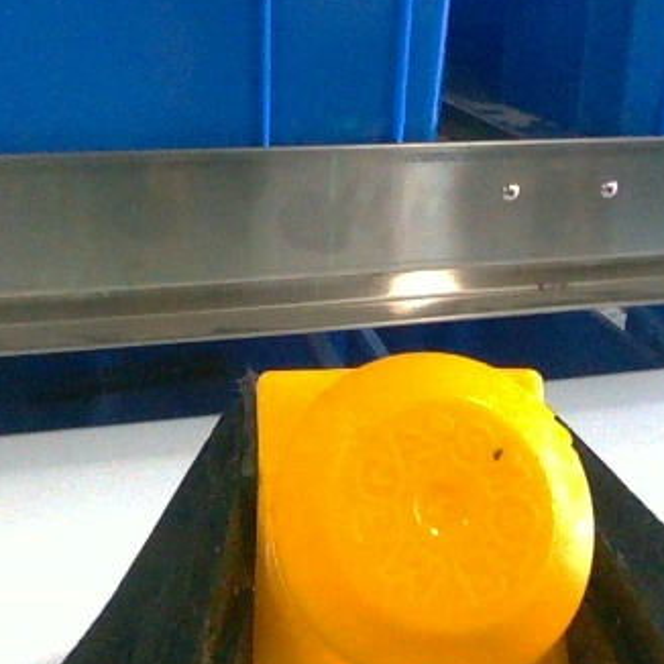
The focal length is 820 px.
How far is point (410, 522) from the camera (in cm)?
6.6
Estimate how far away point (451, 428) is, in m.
0.069
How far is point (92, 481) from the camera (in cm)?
43.4
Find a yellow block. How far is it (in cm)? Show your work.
Location: (428, 518)
Edges: (259, 537), (591, 537)
Apparent size = 591 - 259 = 332 px
True size ≈ 2.7 cm
Depth = focal length × true size / apparent size = 820 × 2.7 / 332 = 6.7 cm
